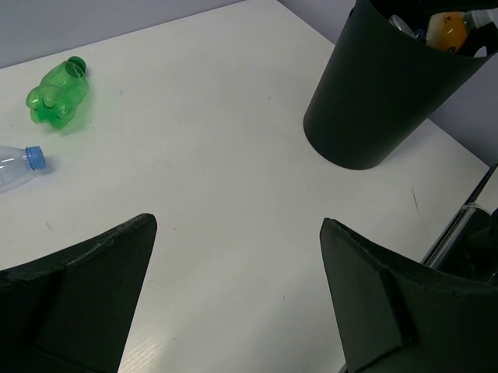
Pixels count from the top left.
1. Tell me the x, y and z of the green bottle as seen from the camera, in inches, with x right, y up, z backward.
[-10.9, 5.4, -17.1]
